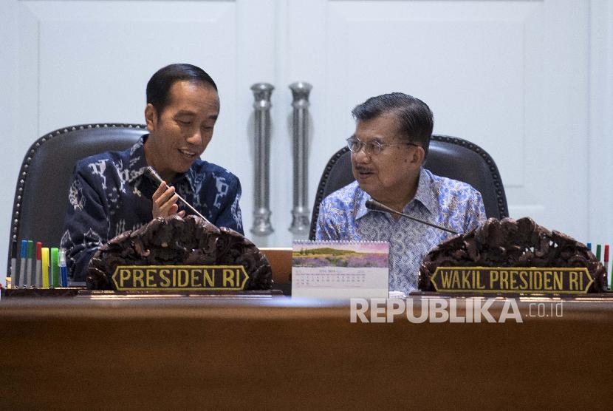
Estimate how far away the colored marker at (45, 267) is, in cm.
655.5
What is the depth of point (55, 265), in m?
6.566
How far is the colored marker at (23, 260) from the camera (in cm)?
654.7
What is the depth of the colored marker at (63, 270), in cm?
657.5
